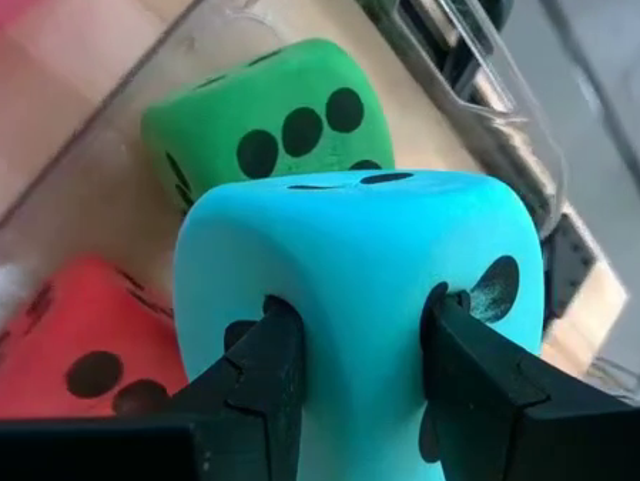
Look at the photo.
The distance between the lens and the surface at (33, 90) is 19.8 centimeters.
Looking at the surface at (453, 104) and the surface at (338, 226), the camera sits closer to the surface at (338, 226).
Relative to the camera, the surface at (412, 367) sits at a depth of 9.1 centimeters.
Along the camera's viewing axis, the surface at (349, 14) is 25.9 centimeters out.
Depth comparison of the surface at (50, 219) and the surface at (327, 94): the farther is the surface at (50, 219).
